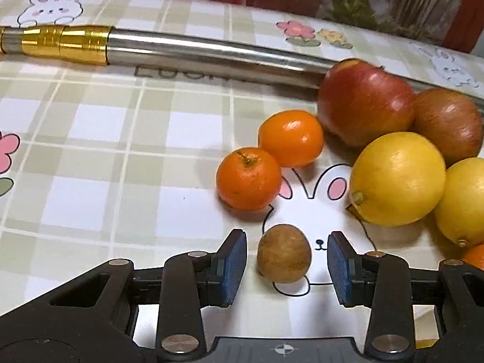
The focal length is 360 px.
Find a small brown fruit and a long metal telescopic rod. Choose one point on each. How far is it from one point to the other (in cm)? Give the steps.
Small brown fruit: pixel (285, 254), depth: about 16.0 cm
Long metal telescopic rod: pixel (215, 51), depth: about 25.1 cm
Offset across the image: about 13.1 cm
Depth offset = 25.1 - 16.0 = 9.1 cm
Straight-line distance = sqrt(offset across the image^2 + depth offset^2) = sqrt(13.1^2 + 9.1^2) = 16.0 cm
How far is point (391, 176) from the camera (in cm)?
18.5
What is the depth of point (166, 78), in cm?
25.4
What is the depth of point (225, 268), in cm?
10.7
